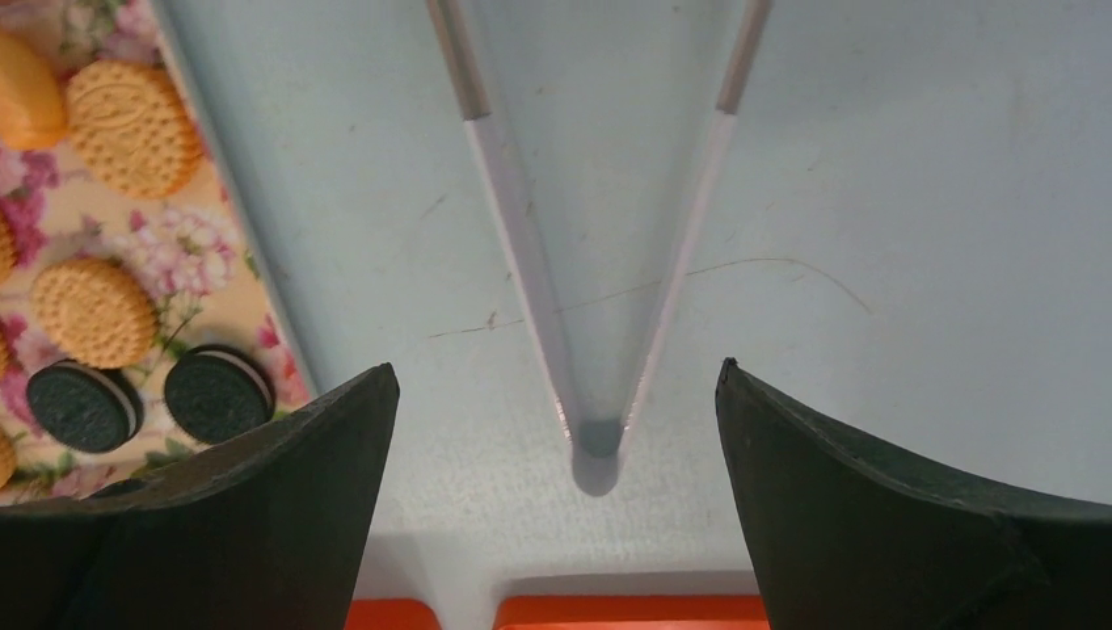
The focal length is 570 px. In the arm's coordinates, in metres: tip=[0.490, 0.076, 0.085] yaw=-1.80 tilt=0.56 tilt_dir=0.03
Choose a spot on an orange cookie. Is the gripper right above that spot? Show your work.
Orange cookie: at (133, 134)
Spot straight below the gripper: (584, 297)
Gap right in the picture ≈ -0.158 m
Gap up in the picture ≈ 0.059 m
Picture right, in the arm's axes = (cos(yaw), sin(yaw)) = (cos(-1.80), sin(-1.80)) = (-0.227, -0.974)
Picture up, in the arm's axes = (-sin(yaw), cos(yaw)) = (0.974, -0.227)
Move = gap right × picture right + gap up × picture up = -0.158 × (-0.227, -0.974) + 0.059 × (0.974, -0.227) = (0.093, 0.140) m
New position = tip + move = (0.490, 0.076) + (0.093, 0.140) = (0.583, 0.216) m
Length of the move = √(0.093² + 0.140²) = 0.168 m
Lined up (within 0.02 m)? 0.168 ≥ 0.02, so no
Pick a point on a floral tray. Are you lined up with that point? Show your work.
Floral tray: at (175, 239)
Spot straight below the gripper: (584, 297)
Gap right in the picture ≈ -0.162 m
Gap up in the picture ≈ 0.019 m
Picture right, in the arm's axes = (cos(yaw), sin(yaw)) = (cos(-1.80), sin(-1.80)) = (-0.227, -0.974)
Picture up, in the arm's axes = (-sin(yaw), cos(yaw)) = (0.974, -0.227)
Move = gap right × picture right + gap up × picture up = -0.162 × (-0.227, -0.974) + 0.019 × (0.974, -0.227) = (0.055, 0.153) m
New position = tip + move = (0.490, 0.076) + (0.055, 0.153) = (0.545, 0.229) m
Length of the move = √(0.055² + 0.153²) = 0.163 m
Lined up (within 0.02 m)? 0.163 ≥ 0.02, so no
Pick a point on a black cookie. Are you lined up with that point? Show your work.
Black cookie: at (218, 386)
Spot straight below the gripper: (584, 297)
Gap right in the picture ≈ -0.151 m
Gap up in the picture ≈ -0.041 m
Picture right, in the arm's axes = (cos(yaw), sin(yaw)) = (cos(-1.80), sin(-1.80)) = (-0.227, -0.974)
Picture up, in the arm's axes = (-sin(yaw), cos(yaw)) = (0.974, -0.227)
Move = gap right × picture right + gap up × picture up = -0.151 × (-0.227, -0.974) + (-0.041) × (0.974, -0.227) = (-0.006, 0.156) m
New position = tip + move = (0.490, 0.076) + (-0.006, 0.156) = (0.484, 0.232) m
Length of the move = √((-0.006)² + 0.156²) = 0.156 m
Lined up (within 0.02 m)? 0.156 ≥ 0.02, so no
